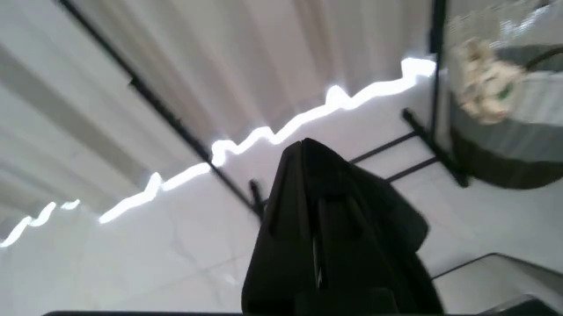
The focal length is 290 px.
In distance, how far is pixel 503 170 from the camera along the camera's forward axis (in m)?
0.871

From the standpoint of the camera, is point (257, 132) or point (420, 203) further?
point (257, 132)

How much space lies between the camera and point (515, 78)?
62.1 centimetres

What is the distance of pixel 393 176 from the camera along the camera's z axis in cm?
108.6

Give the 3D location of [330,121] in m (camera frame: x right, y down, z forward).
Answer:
(0.236, -0.172, 1.331)

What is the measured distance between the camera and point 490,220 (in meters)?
0.908

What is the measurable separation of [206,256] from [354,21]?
3.516 ft

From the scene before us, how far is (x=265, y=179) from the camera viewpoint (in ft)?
4.189

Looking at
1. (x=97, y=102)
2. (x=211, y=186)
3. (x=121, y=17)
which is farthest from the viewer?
(x=211, y=186)

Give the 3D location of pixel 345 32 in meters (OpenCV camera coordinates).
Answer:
(0.244, -0.467, 1.059)

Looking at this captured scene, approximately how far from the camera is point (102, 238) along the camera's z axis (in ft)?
4.518

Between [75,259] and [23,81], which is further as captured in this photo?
[75,259]

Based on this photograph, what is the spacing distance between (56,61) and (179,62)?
1.228 feet

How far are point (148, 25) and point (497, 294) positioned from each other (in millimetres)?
1176

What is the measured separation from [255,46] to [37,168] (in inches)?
38.76

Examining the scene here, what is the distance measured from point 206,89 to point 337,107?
23.29 inches

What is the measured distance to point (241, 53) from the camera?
1035mm

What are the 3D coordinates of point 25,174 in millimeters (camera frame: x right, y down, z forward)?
(-1011, 63, 1133)

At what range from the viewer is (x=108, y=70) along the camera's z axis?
0.965 m

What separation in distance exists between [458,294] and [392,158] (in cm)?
59.6

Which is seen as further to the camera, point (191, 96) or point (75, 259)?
point (75, 259)

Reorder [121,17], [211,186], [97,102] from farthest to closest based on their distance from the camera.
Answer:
[211,186]
[97,102]
[121,17]

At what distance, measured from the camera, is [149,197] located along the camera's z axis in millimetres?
1412
